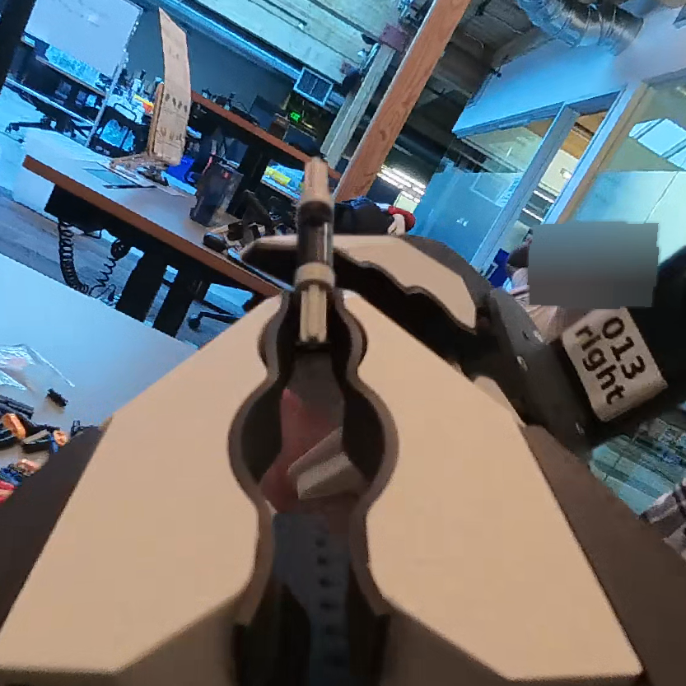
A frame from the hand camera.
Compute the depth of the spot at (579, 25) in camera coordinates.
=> 181.7 inches
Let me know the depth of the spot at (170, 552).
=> 2.9 inches
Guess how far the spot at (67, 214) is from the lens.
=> 69.1 inches
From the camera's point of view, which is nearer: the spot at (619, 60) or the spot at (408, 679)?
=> The spot at (408, 679)
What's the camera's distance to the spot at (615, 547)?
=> 3.0 inches
